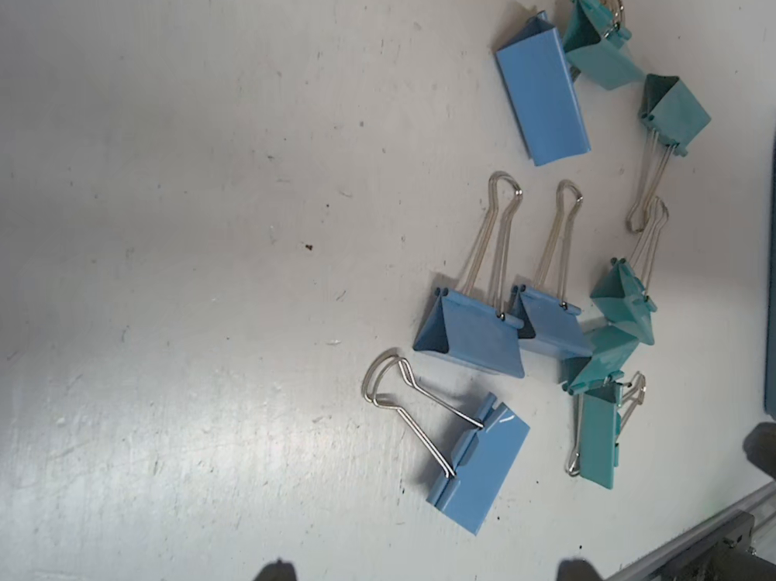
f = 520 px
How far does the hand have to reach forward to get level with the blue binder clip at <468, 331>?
11.9 centimeters
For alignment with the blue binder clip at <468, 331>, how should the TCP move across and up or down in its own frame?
2.8 centimeters right, then 2.6 centimeters down
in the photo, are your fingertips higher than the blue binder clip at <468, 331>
no
